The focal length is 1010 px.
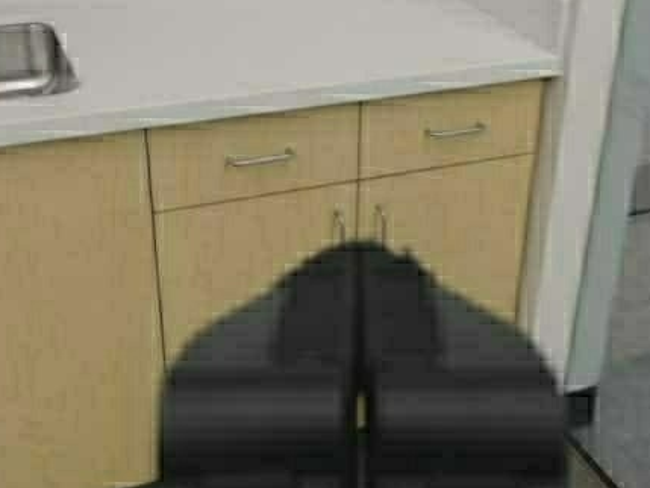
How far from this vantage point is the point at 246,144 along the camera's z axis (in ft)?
4.849

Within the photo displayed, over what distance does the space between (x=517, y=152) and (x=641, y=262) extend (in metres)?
0.312

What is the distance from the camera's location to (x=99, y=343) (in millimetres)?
1560

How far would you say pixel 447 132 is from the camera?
5.157 ft

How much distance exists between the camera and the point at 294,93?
1.437 m

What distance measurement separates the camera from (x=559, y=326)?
6.011 feet

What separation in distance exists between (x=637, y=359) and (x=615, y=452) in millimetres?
179

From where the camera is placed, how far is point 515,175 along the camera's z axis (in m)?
1.683

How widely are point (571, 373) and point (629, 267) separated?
0.247m

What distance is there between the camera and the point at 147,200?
1.466 meters

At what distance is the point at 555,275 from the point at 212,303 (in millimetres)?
609

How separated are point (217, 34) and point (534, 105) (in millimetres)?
529

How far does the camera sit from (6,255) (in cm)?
143.7

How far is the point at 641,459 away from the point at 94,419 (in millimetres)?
983

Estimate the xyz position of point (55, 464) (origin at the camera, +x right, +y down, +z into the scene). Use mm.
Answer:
(-432, 354, 1639)

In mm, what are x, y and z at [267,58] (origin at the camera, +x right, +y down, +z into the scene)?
(-88, -285, 1545)

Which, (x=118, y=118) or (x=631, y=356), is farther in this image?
(x=631, y=356)

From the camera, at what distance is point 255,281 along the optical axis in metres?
1.597

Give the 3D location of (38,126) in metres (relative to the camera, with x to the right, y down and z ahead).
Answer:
(-0.373, -0.154, 1.329)

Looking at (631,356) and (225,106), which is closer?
(225,106)
